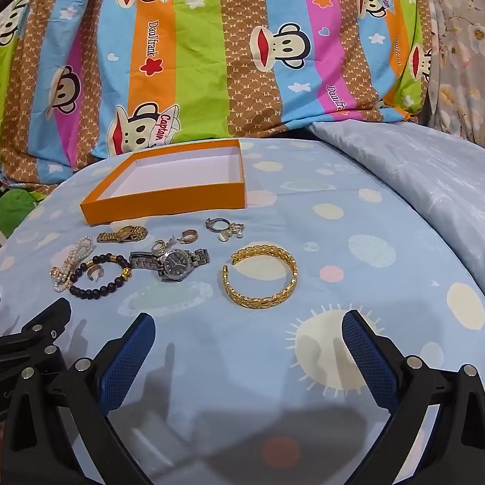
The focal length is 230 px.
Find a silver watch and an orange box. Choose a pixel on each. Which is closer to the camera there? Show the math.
Silver watch: pixel (172, 265), depth ≈ 17.4 cm
Orange box: pixel (199, 175), depth ≈ 33.2 cm
Compare the depths: 17.4 < 33.2
Closer: silver watch
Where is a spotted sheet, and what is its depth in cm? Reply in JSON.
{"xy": [238, 396], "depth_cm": 10.9}
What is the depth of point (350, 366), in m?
0.118
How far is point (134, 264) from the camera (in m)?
0.185
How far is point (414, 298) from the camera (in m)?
0.149
